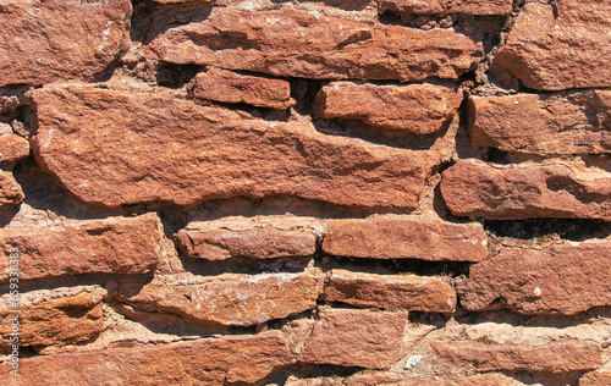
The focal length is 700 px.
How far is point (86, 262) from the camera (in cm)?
83.7
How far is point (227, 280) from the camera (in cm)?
89.0
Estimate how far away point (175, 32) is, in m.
0.847
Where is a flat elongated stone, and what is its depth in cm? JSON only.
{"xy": [208, 153], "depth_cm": 85.8}
